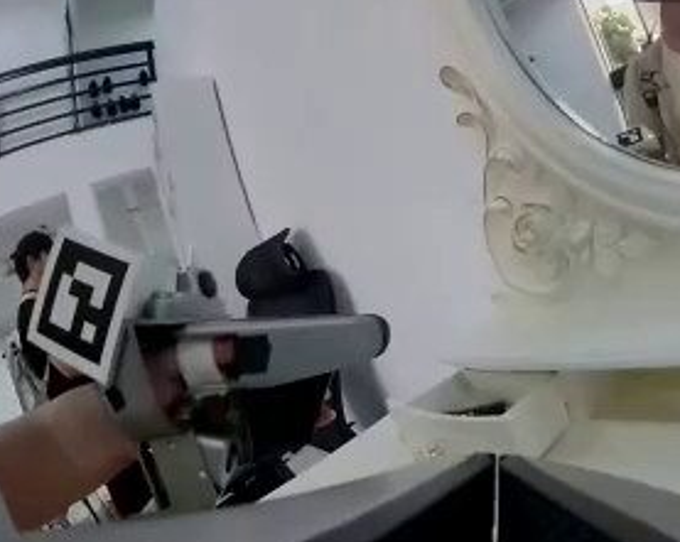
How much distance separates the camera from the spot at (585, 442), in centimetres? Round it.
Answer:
The estimated depth of the spot at (585, 442) from the camera is 26 centimetres.
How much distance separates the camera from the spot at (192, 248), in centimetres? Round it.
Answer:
The estimated depth of the spot at (192, 248) from the camera is 161 centimetres.
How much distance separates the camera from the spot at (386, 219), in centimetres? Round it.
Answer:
The estimated depth of the spot at (386, 219) from the camera is 72 centimetres.
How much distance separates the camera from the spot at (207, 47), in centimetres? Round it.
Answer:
The estimated depth of the spot at (207, 47) from the camera is 152 centimetres.
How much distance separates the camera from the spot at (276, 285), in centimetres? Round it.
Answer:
The estimated depth of the spot at (276, 285) from the camera is 118 centimetres.
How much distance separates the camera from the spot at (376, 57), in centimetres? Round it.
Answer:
The estimated depth of the spot at (376, 57) from the camera is 59 centimetres.
